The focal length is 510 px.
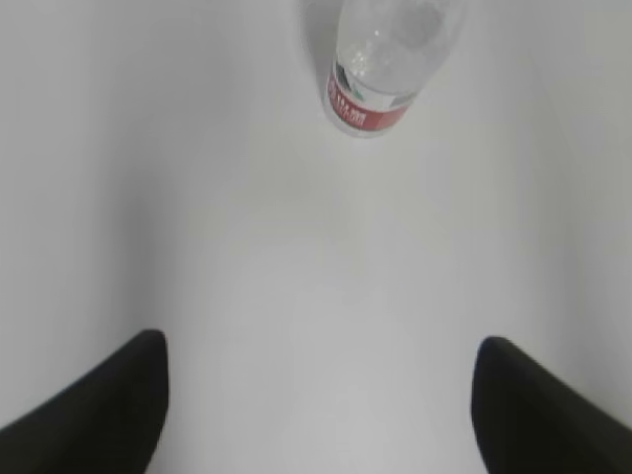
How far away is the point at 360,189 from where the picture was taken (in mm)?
402

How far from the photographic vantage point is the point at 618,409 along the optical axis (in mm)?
394

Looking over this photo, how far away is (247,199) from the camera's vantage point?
1.305 ft

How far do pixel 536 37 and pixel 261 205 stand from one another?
0.262m

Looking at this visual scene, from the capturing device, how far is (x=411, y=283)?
0.397 metres

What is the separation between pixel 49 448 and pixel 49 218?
1.178 ft

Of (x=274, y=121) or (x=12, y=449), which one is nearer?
(x=12, y=449)

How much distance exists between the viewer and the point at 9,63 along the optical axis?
0.399 metres

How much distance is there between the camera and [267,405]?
0.385 metres

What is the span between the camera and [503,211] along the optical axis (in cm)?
40.4

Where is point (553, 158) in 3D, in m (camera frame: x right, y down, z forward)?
(0.188, -0.062, 0.409)

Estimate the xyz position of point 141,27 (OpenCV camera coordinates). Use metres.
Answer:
(-0.138, -0.166, 0.406)

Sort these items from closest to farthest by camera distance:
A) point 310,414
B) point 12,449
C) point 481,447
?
1. point 12,449
2. point 481,447
3. point 310,414

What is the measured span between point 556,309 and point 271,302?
0.218m

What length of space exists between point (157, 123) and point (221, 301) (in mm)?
147

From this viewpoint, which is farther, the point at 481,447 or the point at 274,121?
the point at 274,121

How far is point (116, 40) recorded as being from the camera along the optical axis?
40.4 cm

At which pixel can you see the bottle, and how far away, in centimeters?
(383, 68), 27.8 centimeters
